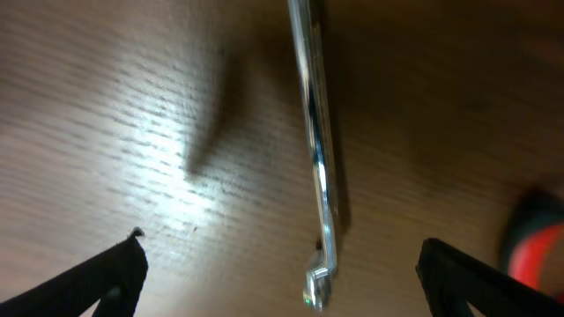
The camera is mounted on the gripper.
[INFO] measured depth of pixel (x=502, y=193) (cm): 11.7
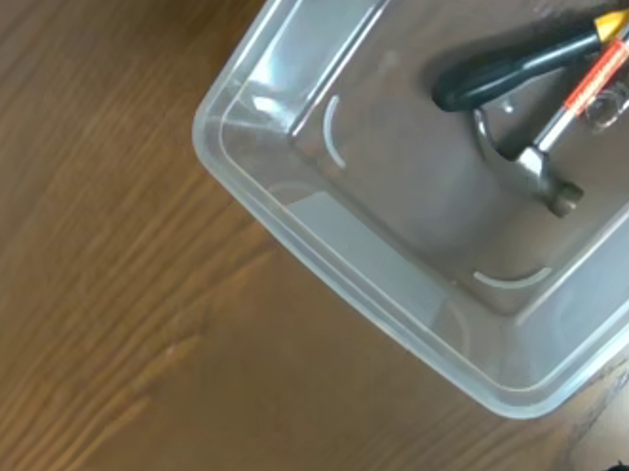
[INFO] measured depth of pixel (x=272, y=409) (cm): 37.1
